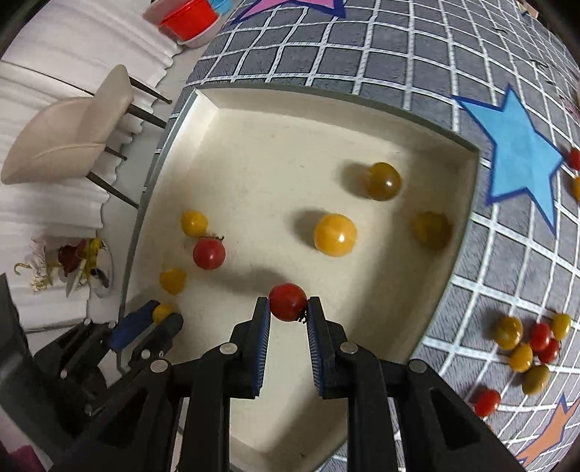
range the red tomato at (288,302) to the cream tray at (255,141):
12.0cm
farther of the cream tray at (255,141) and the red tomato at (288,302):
the cream tray
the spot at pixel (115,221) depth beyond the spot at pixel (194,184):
89.4cm
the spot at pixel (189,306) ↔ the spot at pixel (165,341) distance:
4.0cm
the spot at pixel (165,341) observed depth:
13.5cm
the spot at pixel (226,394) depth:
5.5cm
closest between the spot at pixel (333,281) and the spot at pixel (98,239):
the spot at pixel (333,281)
